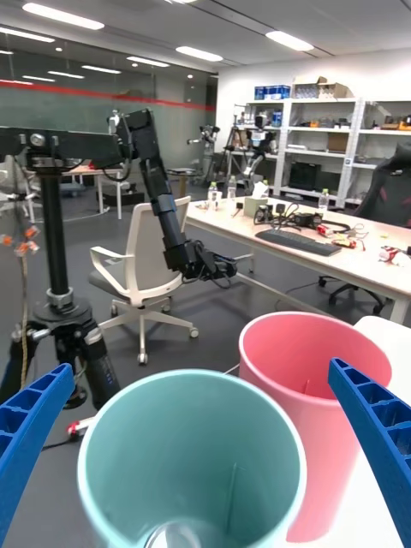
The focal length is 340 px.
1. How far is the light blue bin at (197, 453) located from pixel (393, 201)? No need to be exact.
Close to 9 ft.
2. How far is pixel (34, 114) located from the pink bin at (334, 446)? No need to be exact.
Close to 25 ft.
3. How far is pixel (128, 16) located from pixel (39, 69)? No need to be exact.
Close to 7 ft.
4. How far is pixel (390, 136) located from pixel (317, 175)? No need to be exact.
Close to 5 ft.
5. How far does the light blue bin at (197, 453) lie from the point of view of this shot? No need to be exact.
1 ft or so.
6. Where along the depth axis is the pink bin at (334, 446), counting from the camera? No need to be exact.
I'd estimate 1 ft.
